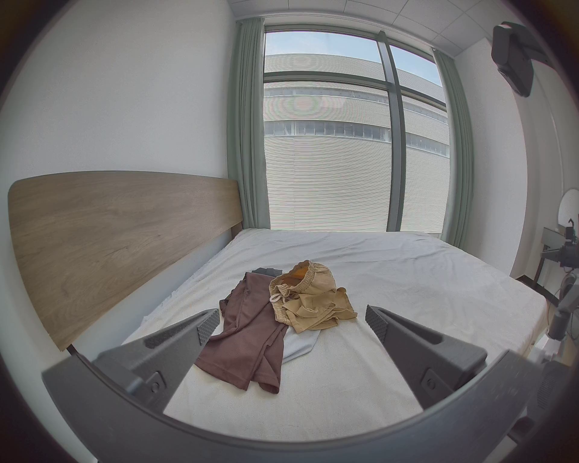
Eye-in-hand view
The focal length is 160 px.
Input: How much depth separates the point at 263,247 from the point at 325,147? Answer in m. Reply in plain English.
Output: Behind the point at 263,247, at a greater camera distance, sits the point at 325,147, by 0.41 metres.
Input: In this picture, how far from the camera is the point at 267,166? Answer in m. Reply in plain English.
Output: In camera coordinates, the point at 267,166 has a depth of 1.50 metres.
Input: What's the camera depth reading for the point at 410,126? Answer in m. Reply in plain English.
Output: The distance between the lens and the point at 410,126 is 1.23 metres.
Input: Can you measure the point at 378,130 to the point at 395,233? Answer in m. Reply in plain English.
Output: distance from the point at 378,130 to the point at 395,233 is roughly 1.11 metres
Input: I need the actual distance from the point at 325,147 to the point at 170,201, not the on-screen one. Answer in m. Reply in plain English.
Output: A string stretched from the point at 325,147 to the point at 170,201 would measure 1.42 metres.
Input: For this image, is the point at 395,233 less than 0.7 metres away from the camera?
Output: no
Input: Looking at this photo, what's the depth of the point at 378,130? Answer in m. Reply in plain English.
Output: As far as I can tell, the point at 378,130 is 1.35 metres from the camera.
